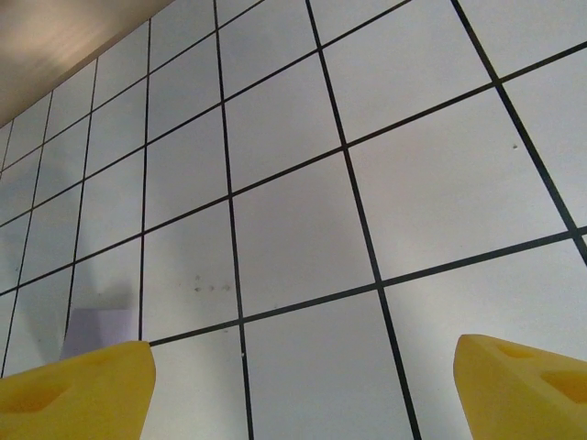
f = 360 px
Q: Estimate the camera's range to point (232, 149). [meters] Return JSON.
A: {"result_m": 0.308}
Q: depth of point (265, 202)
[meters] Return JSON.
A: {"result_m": 0.273}
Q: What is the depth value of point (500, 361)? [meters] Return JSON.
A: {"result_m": 0.073}
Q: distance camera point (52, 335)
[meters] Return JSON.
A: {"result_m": 0.347}
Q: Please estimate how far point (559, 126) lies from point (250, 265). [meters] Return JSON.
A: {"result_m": 0.205}
